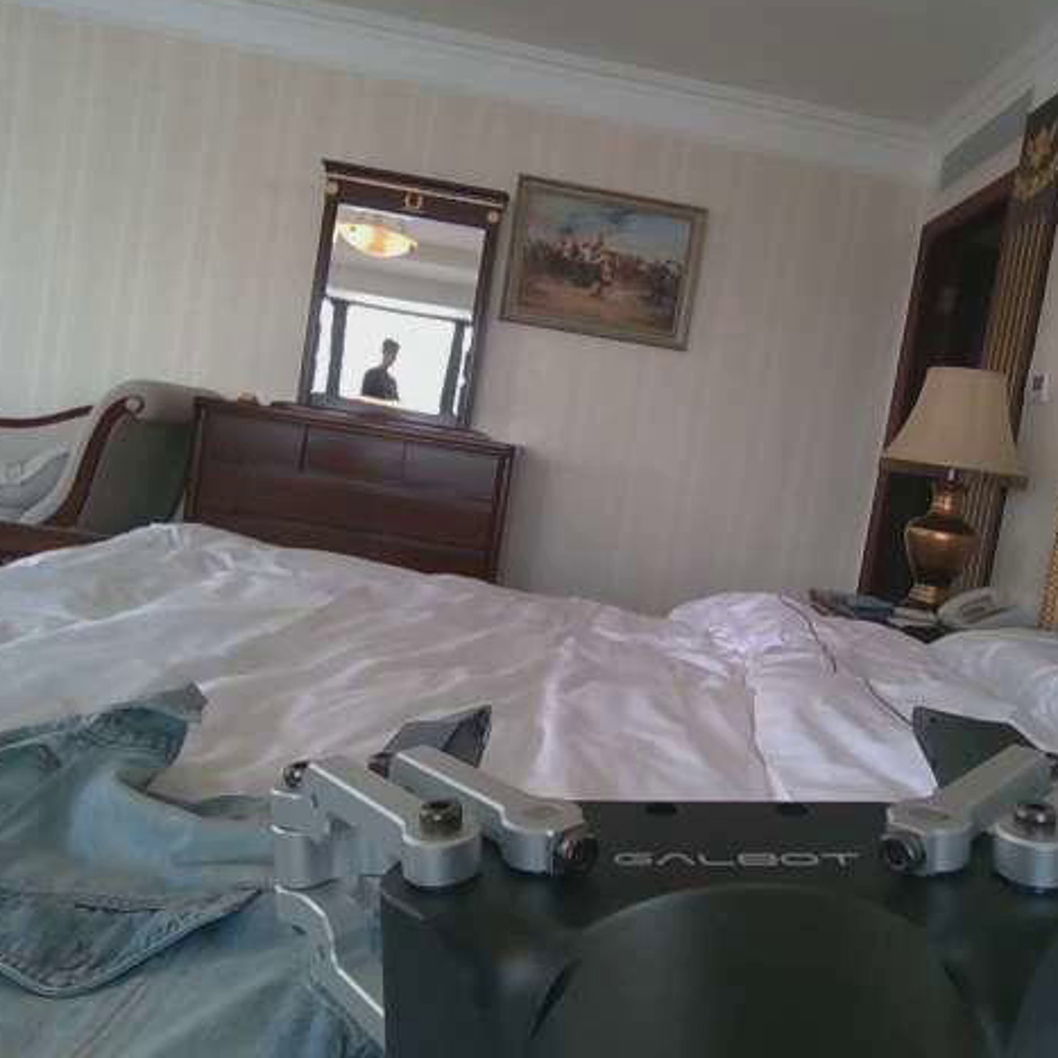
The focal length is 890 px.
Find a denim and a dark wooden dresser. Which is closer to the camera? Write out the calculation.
Denim: pixel (112, 920), depth ≈ 50.7 cm
Dark wooden dresser: pixel (384, 490), depth ≈ 325.5 cm
Comparison: 50.7 < 325.5
Answer: denim
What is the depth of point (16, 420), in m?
3.46
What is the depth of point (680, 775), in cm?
87.9
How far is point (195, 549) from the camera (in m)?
1.60
